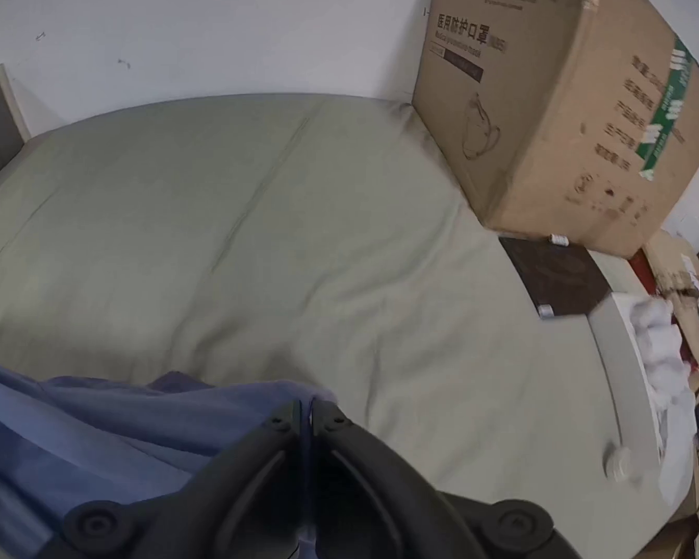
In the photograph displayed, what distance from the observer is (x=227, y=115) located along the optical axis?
23.20 inches

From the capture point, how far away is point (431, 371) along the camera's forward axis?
0.295 meters

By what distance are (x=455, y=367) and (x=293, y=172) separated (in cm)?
37.7

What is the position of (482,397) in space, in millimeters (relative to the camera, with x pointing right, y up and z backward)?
(147, -125, -285)

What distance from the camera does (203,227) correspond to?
36.3cm

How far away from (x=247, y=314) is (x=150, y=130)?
57.8 centimetres

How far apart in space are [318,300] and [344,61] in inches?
30.21

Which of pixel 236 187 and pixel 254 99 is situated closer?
pixel 236 187

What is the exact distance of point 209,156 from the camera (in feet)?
1.539

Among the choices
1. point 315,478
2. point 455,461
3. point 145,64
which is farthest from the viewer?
point 145,64

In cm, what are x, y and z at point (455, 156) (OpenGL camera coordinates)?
(22.2, 24.6, -55.0)

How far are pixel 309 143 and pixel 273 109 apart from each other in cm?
20.7

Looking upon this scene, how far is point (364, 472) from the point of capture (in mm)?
63

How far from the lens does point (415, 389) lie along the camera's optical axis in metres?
0.281

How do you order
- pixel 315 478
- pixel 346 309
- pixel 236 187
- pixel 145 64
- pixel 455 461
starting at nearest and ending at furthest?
pixel 315 478, pixel 455 461, pixel 346 309, pixel 236 187, pixel 145 64

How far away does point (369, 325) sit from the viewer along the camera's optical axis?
315 mm

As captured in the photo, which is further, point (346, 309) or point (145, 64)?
point (145, 64)

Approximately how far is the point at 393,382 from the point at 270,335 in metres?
0.133

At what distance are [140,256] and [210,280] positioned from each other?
11.5 centimetres

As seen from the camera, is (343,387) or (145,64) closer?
(343,387)

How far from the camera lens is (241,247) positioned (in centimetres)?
35.1

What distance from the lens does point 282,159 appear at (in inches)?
19.08

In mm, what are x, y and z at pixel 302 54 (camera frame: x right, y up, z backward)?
(-110, 646, -682)
